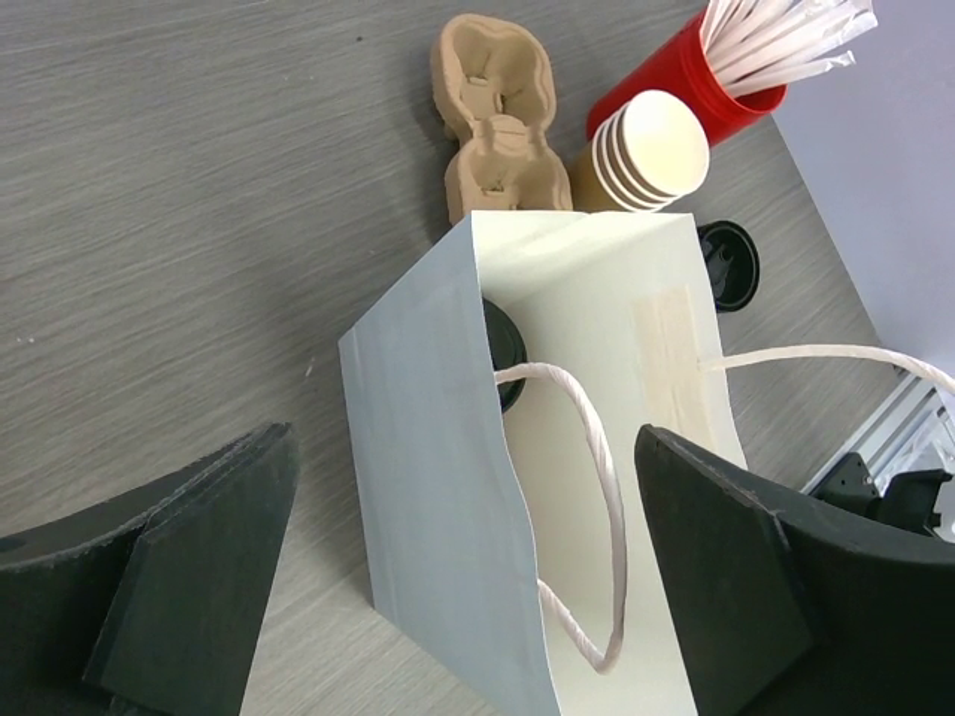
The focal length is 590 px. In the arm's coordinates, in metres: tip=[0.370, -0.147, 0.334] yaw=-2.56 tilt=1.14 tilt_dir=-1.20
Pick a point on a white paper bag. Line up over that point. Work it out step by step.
White paper bag: pixel (482, 503)
Going straight down, the gripper lands at: (295, 469)
Offset right in the picture ≈ 0.045 m
Offset up in the picture ≈ -0.020 m
Picture right, in the arm's axes = (cos(yaw), sin(yaw)) = (cos(-2.56), sin(-2.56)) = (-0.836, -0.549)
Picture up, in the arm's axes = (-sin(yaw), cos(yaw)) = (0.549, -0.836)
Move = offset right × picture right + offset up × picture up = 0.045 × (-0.836, -0.549) + (-0.020) × (0.549, -0.836) = (-0.049, -0.008) m
New position = tip + move = (0.370, -0.147) + (-0.049, -0.008) = (0.321, -0.155) m
Distance to move = √((-0.049)² + (-0.008)²) = 0.050 m
Lined up already (within 0.02 m)? 0.050 ≥ 0.02, so no
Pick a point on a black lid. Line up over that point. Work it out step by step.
Black lid: pixel (509, 351)
Going straight down, the gripper lands at: (295, 469)
Offset right in the picture ≈ 0.111 m
Offset up in the picture ≈ 0.072 m
Picture right, in the arm's axes = (cos(yaw), sin(yaw)) = (cos(-2.56), sin(-2.56)) = (-0.836, -0.549)
Picture up, in the arm's axes = (-sin(yaw), cos(yaw)) = (0.549, -0.836)
Move = offset right × picture right + offset up × picture up = 0.111 × (-0.836, -0.549) + 0.072 × (0.549, -0.836) = (-0.053, -0.121) m
New position = tip + move = (0.370, -0.147) + (-0.053, -0.121) = (0.317, -0.268) m
Distance to move = √((-0.053)² + (-0.121)²) = 0.132 m
Lined up already (within 0.02 m)? 0.132 ≥ 0.02, so no
